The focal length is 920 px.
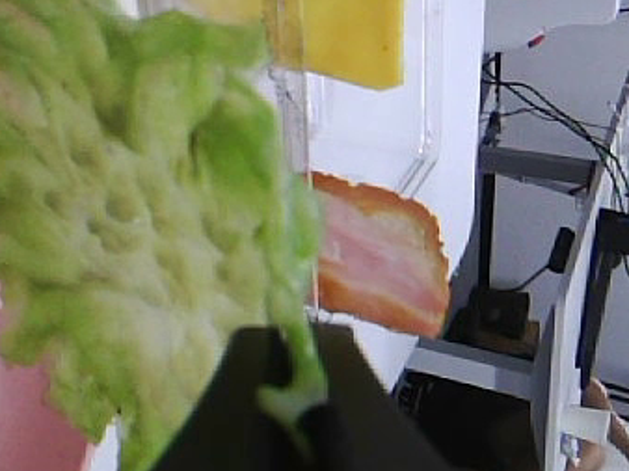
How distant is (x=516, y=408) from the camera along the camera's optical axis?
2.364m

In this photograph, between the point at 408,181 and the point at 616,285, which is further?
the point at 616,285

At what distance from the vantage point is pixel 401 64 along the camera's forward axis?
8.83 inches

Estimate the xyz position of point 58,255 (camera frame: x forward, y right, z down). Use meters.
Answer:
(0.133, -0.037, 0.003)

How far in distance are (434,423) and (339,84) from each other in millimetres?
2271

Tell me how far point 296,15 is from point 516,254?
13.189ft

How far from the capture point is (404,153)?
1.231ft

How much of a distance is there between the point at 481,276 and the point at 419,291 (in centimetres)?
407.6

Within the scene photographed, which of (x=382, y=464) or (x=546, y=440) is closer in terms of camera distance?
(x=382, y=464)

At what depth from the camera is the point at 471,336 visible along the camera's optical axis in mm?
4025

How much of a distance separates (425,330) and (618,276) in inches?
86.88

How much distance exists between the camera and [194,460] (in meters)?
0.086

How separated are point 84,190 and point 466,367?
6.589ft

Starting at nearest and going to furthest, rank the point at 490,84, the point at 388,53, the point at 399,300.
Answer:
the point at 388,53 → the point at 399,300 → the point at 490,84

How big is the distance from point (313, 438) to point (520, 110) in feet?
12.522

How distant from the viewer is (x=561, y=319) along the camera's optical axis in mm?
1811

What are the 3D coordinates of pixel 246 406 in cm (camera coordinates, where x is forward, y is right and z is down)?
(9.6, -0.7, 1.7)

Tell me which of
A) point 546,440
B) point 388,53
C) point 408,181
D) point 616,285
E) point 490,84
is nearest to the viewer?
point 388,53

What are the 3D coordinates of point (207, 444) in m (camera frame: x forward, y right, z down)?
(0.089, -0.010, 0.020)

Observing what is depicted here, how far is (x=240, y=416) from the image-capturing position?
9.4 cm

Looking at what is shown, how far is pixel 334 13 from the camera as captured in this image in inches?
8.91

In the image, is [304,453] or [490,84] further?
[490,84]

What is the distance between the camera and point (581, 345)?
2103mm
